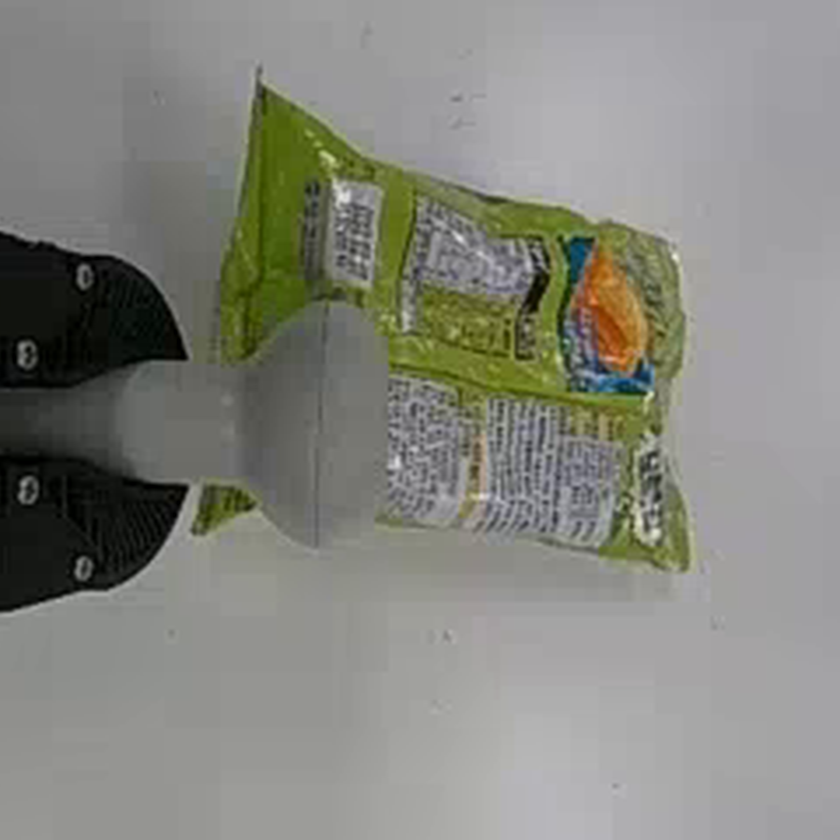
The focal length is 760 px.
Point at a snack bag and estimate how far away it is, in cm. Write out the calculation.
Location: (519, 295)
Opposite edges: (435, 525), (496, 198)
Apparent size = sqrt((496 - 435)^2 + (525 - 198)^2) = 333 px
Actual size ≈ 13.8 cm
Depth = focal length * actual size / apparent size = 760 * 13.8 / 333 = 31.5 cm
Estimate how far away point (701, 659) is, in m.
0.392
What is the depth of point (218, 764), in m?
0.277
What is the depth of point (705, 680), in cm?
39.2
